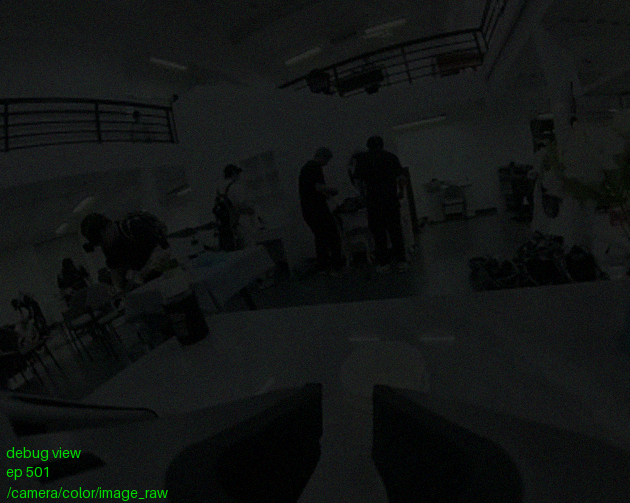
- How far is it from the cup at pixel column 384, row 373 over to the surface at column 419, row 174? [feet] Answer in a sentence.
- The straight-line distance between the cup at pixel column 384, row 373 and the surface at column 419, row 174 is 18.0 feet.
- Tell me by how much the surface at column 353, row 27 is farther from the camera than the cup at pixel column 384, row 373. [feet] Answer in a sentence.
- The range offset of the surface at column 353, row 27 beyond the cup at pixel column 384, row 373 is 14.8 feet.
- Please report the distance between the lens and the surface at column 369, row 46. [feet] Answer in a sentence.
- Seen from the camera, the surface at column 369, row 46 lies at a depth of 15.7 feet.
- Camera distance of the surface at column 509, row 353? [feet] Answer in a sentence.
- The camera sees the surface at column 509, row 353 at a depth of 0.9 feet.
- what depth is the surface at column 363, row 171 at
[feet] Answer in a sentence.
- The distance from the camera to the surface at column 363, row 171 is 9.1 feet.
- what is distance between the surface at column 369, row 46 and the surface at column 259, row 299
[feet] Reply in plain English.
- Straight-line distance, the surface at column 369, row 46 to the surface at column 259, row 299: 18.8 feet.
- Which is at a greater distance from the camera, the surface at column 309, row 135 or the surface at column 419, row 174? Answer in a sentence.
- From the camera's viewpoint, the farther of the surface at column 309, row 135 and the surface at column 419, row 174 is the surface at column 419, row 174.
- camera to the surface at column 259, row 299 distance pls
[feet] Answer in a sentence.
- The surface at column 259, row 299 lies at roughly 10.3 feet from the camera.
